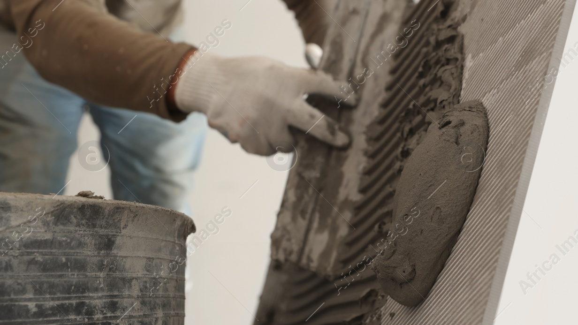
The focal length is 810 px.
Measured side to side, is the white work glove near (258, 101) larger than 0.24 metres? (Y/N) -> N.
